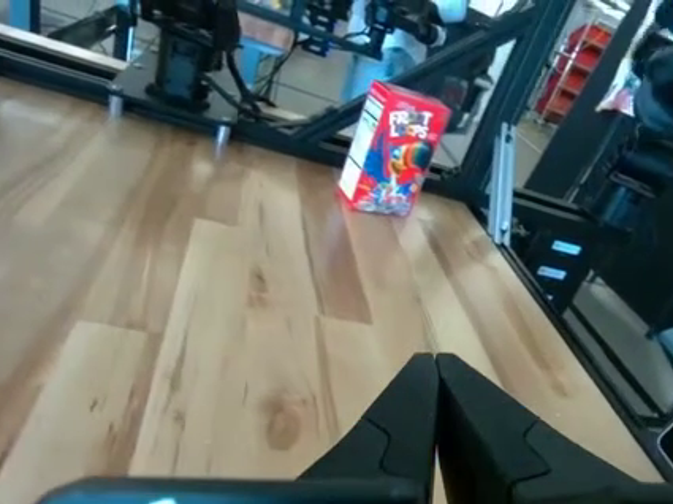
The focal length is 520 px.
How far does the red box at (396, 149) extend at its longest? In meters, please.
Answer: 0.121 m
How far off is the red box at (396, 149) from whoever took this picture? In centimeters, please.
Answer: 49.8 cm
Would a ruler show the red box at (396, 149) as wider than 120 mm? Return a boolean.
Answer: false
